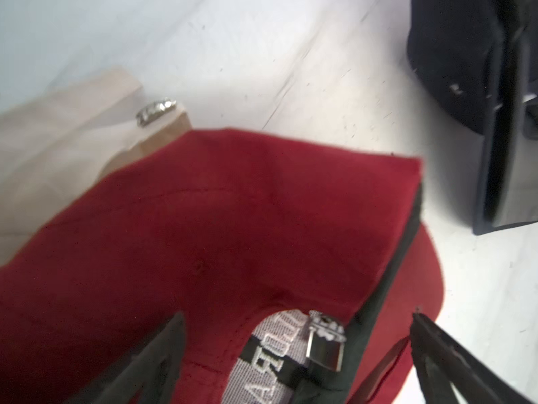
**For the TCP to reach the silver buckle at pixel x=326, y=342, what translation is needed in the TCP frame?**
1.4 centimetres to the right / 3.1 centimetres down / 1.3 centimetres forward.

